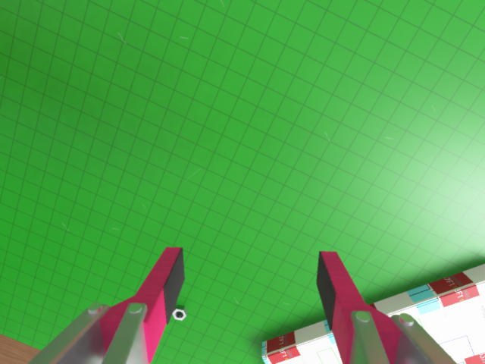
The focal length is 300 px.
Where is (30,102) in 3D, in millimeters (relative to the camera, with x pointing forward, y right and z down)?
(263, -184, -69)

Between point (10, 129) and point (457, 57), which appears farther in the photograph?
point (10, 129)

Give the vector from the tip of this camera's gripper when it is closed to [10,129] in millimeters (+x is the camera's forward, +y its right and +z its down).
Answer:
(114, -211, -90)

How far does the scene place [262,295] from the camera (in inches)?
12.02

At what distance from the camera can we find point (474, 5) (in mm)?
220

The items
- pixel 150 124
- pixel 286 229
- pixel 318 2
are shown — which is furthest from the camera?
pixel 286 229

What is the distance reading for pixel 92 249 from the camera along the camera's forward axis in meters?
0.303

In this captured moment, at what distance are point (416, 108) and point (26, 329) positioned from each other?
17.83 inches

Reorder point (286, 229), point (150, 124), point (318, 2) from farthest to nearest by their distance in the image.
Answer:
point (286, 229)
point (150, 124)
point (318, 2)

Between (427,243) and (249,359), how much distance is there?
218 mm

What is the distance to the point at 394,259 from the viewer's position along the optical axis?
11.17 inches

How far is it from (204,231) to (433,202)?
0.206 metres

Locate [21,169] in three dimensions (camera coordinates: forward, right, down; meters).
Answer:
(0.283, -0.206, -0.012)

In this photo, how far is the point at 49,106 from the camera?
26.3 cm

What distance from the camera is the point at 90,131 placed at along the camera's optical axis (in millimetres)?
267

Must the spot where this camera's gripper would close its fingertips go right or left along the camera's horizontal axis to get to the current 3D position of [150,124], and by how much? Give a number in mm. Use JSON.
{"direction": "left", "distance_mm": 83}

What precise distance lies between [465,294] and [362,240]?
3.83 inches

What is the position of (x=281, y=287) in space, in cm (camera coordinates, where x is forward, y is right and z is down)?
(30.1, 3.9, 10.4)

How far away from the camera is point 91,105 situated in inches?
10.25

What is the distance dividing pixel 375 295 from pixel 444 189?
119 mm

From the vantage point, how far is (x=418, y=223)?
10.70 inches

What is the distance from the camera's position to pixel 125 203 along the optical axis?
286 millimetres

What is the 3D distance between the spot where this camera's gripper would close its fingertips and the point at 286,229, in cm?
13.0

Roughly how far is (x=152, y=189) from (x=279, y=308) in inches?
6.83

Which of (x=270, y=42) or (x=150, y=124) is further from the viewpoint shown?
(x=150, y=124)
